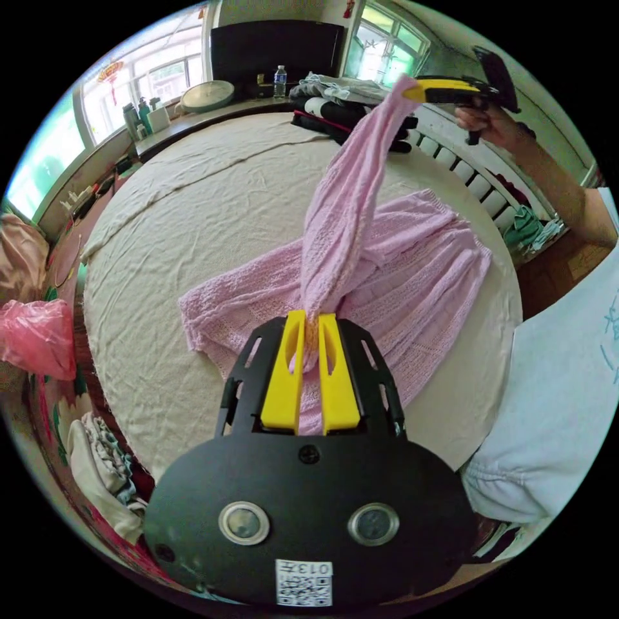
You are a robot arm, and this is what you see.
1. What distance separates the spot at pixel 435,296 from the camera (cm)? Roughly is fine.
22 cm or so.
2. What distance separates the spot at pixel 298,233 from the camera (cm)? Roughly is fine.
25 cm or so.
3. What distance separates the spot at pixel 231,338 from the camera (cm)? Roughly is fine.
19 cm or so.
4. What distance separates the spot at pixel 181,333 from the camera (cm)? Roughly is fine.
19 cm or so.
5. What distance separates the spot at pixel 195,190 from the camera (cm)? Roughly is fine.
27 cm or so.
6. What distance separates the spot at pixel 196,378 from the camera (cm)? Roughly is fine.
18 cm or so.
